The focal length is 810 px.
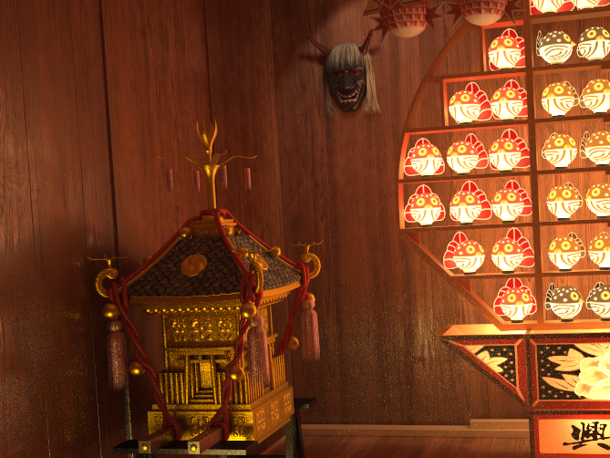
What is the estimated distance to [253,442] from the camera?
102 inches

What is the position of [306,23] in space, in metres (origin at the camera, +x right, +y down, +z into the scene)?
(0.01, -1.09, 4.35)

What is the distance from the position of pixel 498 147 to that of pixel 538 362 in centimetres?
93

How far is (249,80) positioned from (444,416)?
1993 mm

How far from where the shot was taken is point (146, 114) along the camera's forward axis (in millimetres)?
3139

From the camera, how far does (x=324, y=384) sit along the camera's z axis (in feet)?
14.4

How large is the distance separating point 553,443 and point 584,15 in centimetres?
181

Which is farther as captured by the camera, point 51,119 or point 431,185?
point 431,185

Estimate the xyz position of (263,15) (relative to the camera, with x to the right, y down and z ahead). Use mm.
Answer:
(-213, -1117, 4305)

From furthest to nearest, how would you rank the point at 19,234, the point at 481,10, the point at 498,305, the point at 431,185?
the point at 431,185, the point at 498,305, the point at 481,10, the point at 19,234

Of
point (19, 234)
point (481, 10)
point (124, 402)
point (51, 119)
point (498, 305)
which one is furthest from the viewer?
point (498, 305)

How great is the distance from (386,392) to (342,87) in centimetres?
163

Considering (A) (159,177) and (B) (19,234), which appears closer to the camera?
(B) (19,234)

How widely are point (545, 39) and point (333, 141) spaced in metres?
1.34

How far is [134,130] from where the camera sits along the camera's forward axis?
120 inches

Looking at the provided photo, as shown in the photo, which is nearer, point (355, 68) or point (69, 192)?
point (69, 192)

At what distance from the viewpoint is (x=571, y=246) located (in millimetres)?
3330

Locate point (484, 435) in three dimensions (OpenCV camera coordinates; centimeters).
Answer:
(90, 104, 397)

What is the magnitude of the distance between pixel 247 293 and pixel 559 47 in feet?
5.73

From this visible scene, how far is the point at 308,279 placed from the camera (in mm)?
3037

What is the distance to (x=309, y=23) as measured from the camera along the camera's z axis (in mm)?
4349

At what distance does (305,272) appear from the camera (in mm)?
3037

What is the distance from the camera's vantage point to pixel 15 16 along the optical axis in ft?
8.13
